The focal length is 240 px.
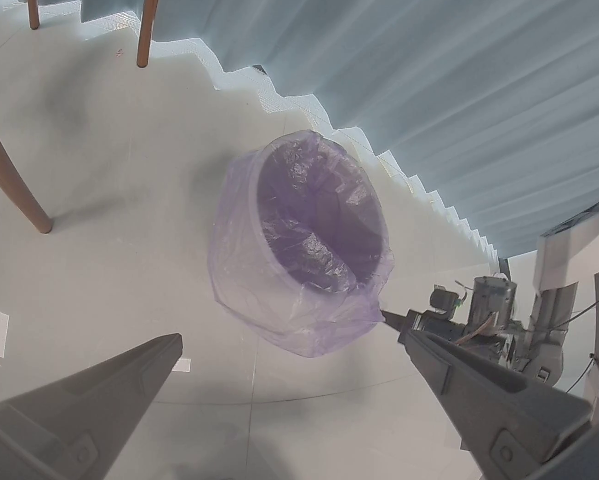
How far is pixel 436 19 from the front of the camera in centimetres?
36.6

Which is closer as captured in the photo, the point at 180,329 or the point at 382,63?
the point at 180,329

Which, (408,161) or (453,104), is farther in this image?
(408,161)

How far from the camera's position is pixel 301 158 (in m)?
0.299

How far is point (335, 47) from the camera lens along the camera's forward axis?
45.3 centimetres

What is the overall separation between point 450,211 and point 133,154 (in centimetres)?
146.4

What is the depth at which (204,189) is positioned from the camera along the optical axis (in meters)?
0.448

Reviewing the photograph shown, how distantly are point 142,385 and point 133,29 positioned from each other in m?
0.780

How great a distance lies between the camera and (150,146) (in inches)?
15.49

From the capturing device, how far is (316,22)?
1.350 ft

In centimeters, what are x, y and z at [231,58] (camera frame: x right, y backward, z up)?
(-16.4, -46.5, 43.8)

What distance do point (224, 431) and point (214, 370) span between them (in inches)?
4.77

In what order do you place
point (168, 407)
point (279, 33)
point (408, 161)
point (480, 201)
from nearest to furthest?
point (168, 407), point (279, 33), point (408, 161), point (480, 201)

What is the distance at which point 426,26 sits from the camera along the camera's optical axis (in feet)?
1.272

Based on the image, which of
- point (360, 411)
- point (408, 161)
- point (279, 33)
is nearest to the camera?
point (279, 33)

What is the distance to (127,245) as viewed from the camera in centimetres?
34.3

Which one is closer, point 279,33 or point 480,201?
point 279,33

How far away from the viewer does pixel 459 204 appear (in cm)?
111.0

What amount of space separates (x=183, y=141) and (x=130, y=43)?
0.334 m

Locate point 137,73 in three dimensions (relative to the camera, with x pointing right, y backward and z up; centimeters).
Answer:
(-36.9, -39.2, 37.2)

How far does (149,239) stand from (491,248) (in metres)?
2.219

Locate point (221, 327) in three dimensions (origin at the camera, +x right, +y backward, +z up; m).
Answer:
(-0.139, -0.409, -0.160)

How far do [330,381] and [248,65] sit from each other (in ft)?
2.734
